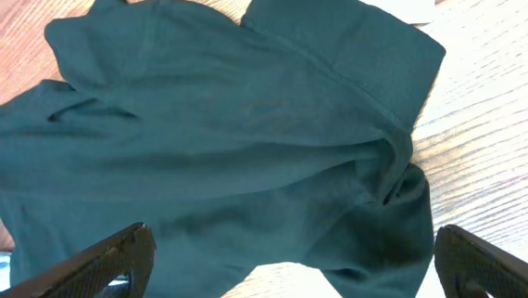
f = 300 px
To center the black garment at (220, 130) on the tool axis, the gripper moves 7.5cm to the left and 5.6cm down.
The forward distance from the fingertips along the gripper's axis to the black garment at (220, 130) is 20.3cm.
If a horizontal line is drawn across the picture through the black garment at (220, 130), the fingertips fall below it.
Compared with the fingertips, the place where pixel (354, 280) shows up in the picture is lower.
